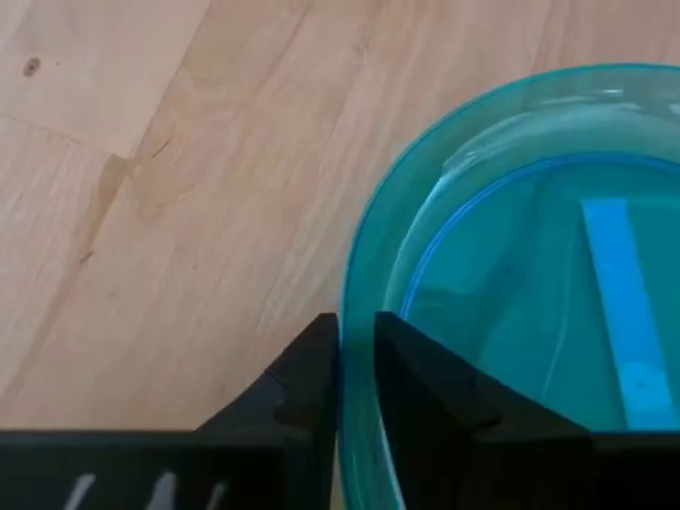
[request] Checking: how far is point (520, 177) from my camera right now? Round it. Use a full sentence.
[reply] The z-distance from the camera to point (520, 177) is 12 centimetres.
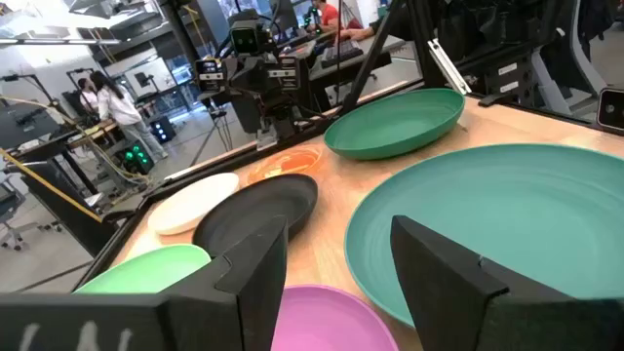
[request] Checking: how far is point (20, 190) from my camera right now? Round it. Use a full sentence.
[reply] The z-distance from the camera to point (20, 190) is 440 centimetres.
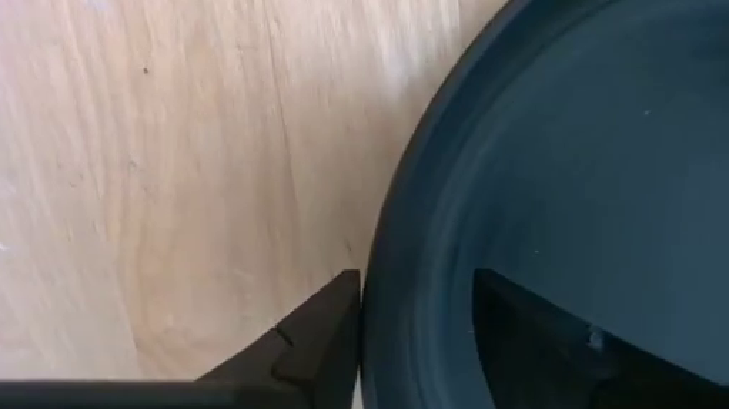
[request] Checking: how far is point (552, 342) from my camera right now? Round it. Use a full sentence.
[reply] The z-distance from the camera to point (552, 342) is 7 centimetres.
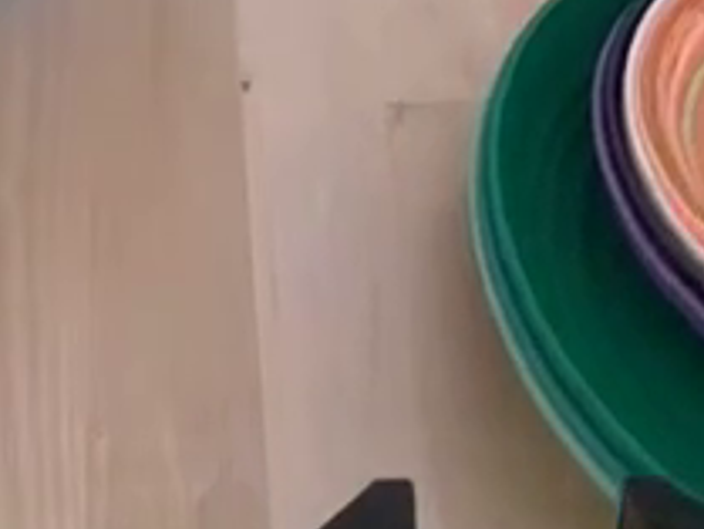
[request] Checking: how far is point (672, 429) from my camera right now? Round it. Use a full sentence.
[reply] The z-distance from the camera to point (672, 429) is 26 centimetres.
